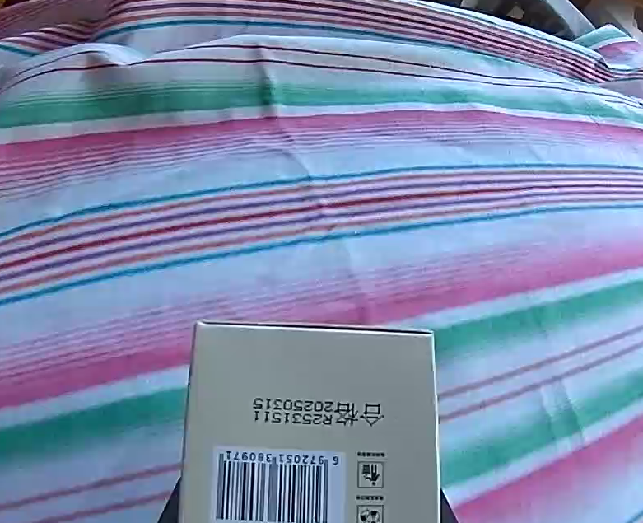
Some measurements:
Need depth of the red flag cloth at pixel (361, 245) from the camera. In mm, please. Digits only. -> red flag cloth not visible
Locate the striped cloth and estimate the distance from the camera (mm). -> (392, 206), 217 mm
